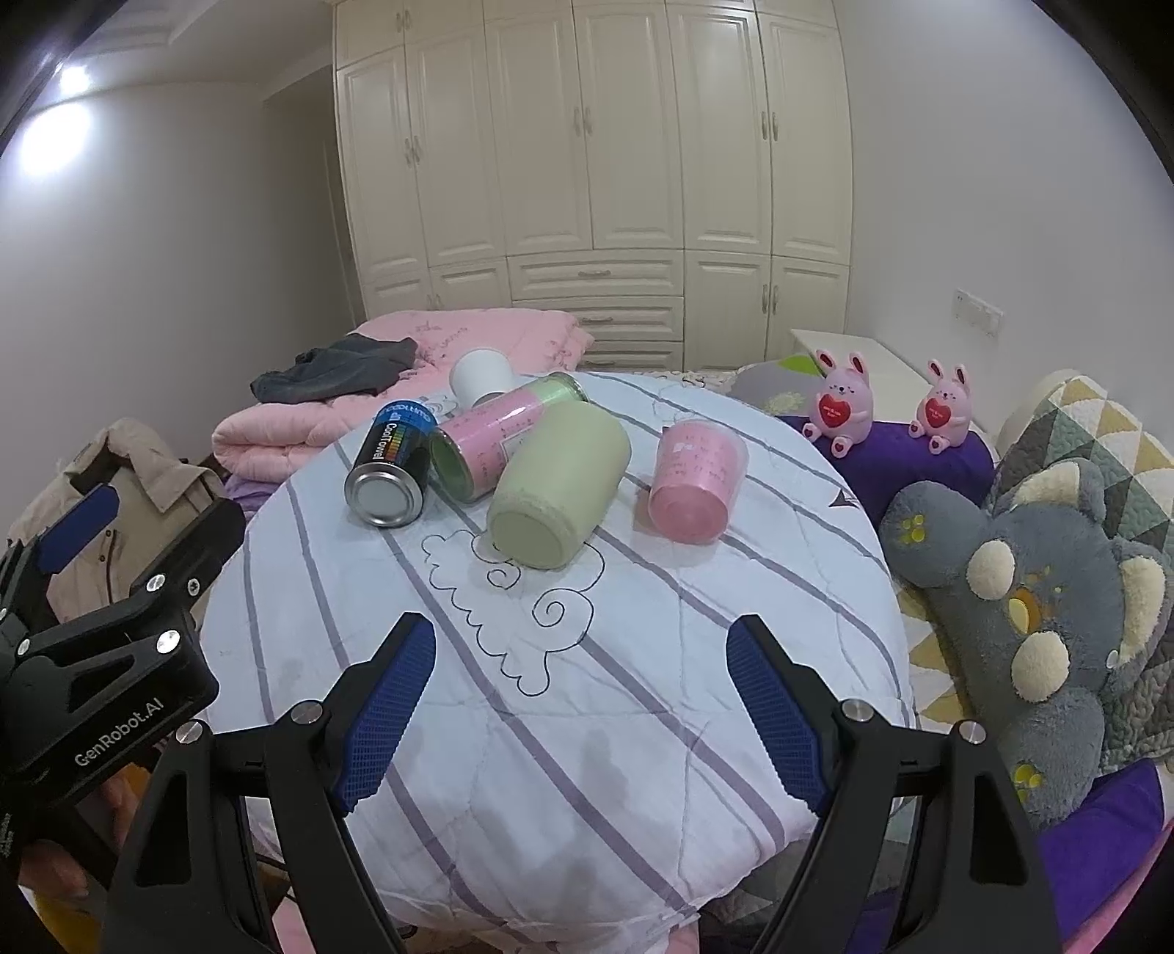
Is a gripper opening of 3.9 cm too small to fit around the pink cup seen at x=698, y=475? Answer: Yes.
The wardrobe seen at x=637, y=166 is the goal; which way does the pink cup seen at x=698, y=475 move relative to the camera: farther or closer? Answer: Farther.
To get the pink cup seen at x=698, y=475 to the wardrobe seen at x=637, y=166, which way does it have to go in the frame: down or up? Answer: Up.
